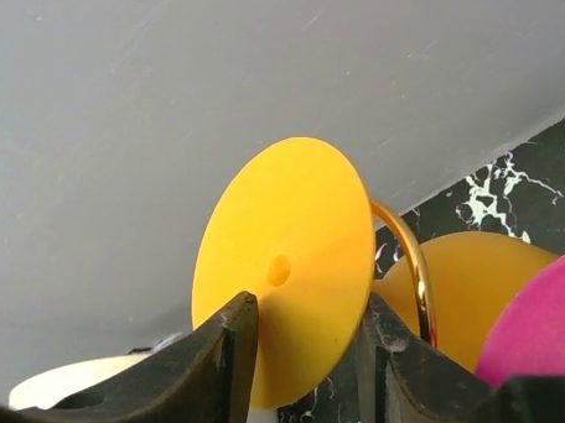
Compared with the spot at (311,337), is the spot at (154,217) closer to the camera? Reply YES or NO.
NO.
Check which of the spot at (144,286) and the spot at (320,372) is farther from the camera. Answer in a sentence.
The spot at (144,286) is deeper.
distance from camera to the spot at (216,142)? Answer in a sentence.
It's about 0.417 m away.
